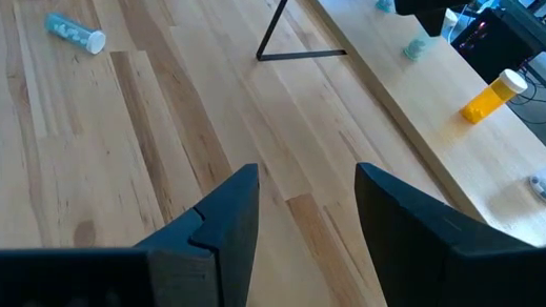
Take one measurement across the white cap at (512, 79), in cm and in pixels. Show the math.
True size ≈ 2.6 cm
Edges: (503, 70), (523, 90)
Apparent size = √((523 - 503)² + (90 - 70)²) = 28 px
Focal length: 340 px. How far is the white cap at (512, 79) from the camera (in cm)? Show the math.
Depth = focal length × true size / apparent size = 340 × 2.6 / 28 = 31.6 cm
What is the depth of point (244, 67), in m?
0.501
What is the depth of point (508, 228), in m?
0.286
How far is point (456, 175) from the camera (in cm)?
30.3
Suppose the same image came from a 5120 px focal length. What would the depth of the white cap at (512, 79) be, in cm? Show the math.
Depth = focal length × true size / apparent size = 5120 × 2.6 / 28 = 475.4 cm
